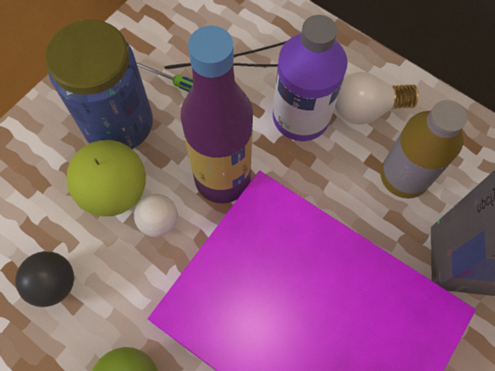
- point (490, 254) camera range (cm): 40
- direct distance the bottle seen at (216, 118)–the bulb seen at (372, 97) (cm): 21
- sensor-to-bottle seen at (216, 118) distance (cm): 41
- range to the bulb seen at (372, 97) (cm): 55
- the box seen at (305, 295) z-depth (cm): 50
